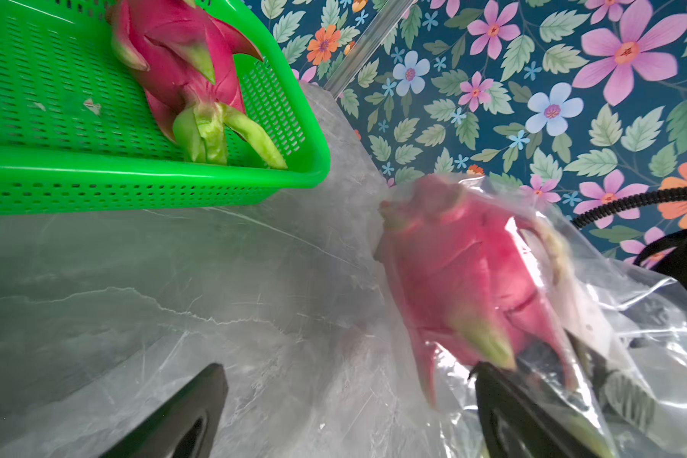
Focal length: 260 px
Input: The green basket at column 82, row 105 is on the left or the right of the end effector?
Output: Left
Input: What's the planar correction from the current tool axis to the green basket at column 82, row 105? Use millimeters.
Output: Left: 241 mm / up: 79 mm
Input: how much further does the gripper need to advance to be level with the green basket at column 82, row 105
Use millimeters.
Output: 187 mm
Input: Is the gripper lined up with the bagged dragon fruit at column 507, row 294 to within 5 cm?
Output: No
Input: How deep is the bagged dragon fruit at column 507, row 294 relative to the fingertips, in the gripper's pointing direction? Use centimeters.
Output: 4.8 cm
